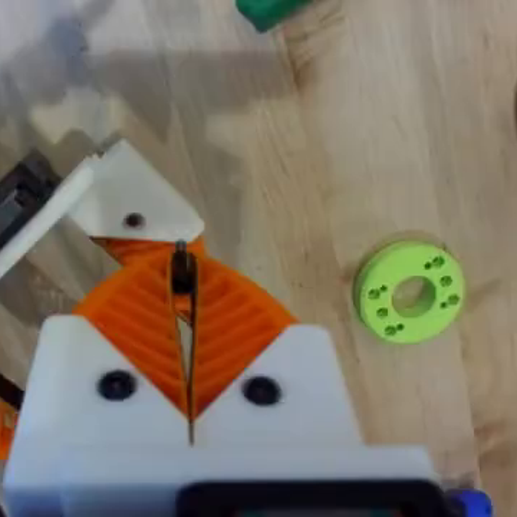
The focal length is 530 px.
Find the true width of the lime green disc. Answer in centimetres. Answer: 8.7 cm.
